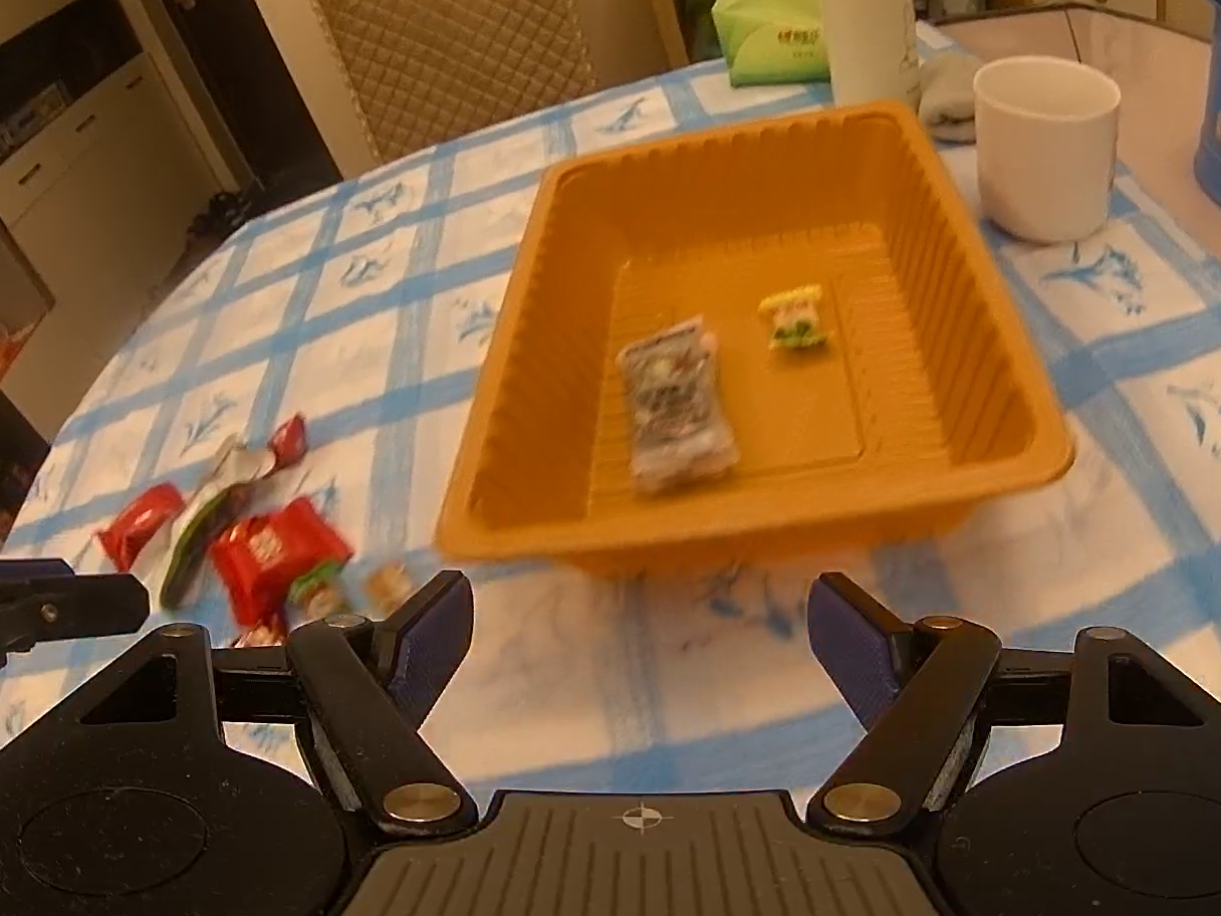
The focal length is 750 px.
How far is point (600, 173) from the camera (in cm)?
42.1
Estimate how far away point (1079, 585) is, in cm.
23.7
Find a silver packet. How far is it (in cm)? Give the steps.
Pixel: (676, 405)
Edge pixels: (627, 416), (717, 396)
Apparent size = sqrt((717 - 627)^2 + (416 - 396)^2) = 92 px
Real size: about 4.0 cm
Distance = focal length * real size / apparent size = 750 * 4.0 / 92 = 32.6 cm
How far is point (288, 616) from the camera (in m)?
0.325
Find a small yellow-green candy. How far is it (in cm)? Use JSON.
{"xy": [796, 316], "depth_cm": 35.7}
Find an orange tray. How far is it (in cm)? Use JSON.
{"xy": [533, 355], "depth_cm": 33.4}
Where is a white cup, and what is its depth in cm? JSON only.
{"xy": [1045, 159], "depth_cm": 32.5}
